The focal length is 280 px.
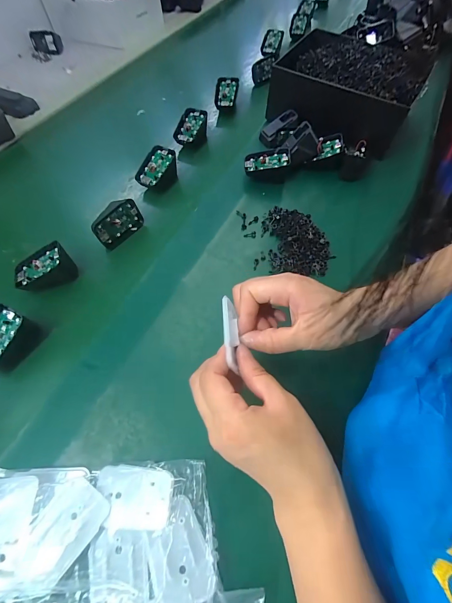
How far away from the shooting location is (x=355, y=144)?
464mm

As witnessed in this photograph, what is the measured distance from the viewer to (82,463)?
10.29 inches

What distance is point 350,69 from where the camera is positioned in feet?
1.579

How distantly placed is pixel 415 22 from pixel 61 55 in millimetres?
838

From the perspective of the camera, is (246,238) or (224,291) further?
(246,238)

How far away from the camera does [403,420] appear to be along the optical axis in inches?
7.36

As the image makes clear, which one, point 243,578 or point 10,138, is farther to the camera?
point 10,138

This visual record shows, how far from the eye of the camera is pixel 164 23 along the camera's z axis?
0.769m

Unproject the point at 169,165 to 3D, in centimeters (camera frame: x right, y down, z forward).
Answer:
(-8.9, -21.3, 44.5)

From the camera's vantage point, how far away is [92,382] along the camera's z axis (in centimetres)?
29.9

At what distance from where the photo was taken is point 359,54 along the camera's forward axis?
1.619ft

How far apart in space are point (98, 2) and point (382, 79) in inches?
25.37

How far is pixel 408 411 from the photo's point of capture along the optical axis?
186 millimetres

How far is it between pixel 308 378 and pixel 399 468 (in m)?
0.139

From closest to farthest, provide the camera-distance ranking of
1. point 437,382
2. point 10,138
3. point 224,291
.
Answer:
point 437,382 → point 224,291 → point 10,138

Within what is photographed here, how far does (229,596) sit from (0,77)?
3.185 ft

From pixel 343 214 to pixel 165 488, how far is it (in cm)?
46.5

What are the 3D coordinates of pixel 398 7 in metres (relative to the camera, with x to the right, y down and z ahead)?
(0.390, -0.664, 0.641)

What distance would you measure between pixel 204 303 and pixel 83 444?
192 mm

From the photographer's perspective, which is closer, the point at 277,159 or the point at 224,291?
the point at 224,291

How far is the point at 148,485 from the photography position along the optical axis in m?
0.246

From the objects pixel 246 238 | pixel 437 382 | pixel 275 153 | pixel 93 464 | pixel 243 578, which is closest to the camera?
pixel 437 382

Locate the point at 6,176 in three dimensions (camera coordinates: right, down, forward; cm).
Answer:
(-41.3, -23.5, 53.5)
